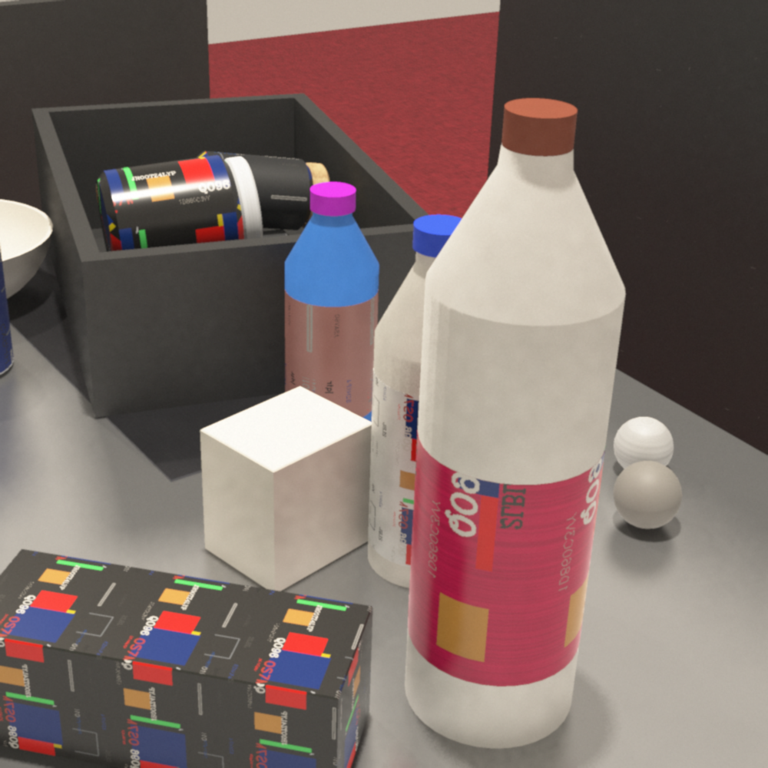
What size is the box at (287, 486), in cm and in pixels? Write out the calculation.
Real size ≈ 11.5 cm
Opposite edges: (284, 393), (292, 583)
Apparent size = √((292 - 284)² + (583 - 393)²) = 190 px
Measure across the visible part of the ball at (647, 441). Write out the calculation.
Real size ≈ 3.9 cm
Opposite edges: (613, 444), (672, 440)
Apparent size = √((672 - 613)² + (444 - 440)²) = 59 px
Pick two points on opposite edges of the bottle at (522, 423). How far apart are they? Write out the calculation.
Real size ≈ 8.5 cm
Opposite edges: (419, 410), (606, 435)
Apparent size = √((606 - 419)² + (435 - 410)²) = 189 px
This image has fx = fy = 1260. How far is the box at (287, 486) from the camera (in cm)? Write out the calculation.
Depth = focal length × real size / apparent size = 1260 × 11.5 / 190 = 76.3 cm
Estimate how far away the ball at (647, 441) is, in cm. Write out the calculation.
Depth = focal length × real size / apparent size = 1260 × 3.9 / 59 = 83.3 cm
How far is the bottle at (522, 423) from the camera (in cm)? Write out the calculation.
Depth = focal length × real size / apparent size = 1260 × 8.5 / 189 = 56.7 cm
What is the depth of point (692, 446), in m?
0.90
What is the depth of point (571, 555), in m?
0.59
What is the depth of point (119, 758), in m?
0.60
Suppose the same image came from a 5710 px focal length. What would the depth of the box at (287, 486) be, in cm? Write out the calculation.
Depth = focal length × real size / apparent size = 5710 × 11.5 / 190 = 345.6 cm
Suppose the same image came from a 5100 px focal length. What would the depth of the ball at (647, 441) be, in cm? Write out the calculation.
Depth = focal length × real size / apparent size = 5100 × 3.9 / 59 = 337.1 cm
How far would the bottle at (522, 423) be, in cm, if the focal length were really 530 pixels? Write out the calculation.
Depth = focal length × real size / apparent size = 530 × 8.5 / 189 = 23.8 cm
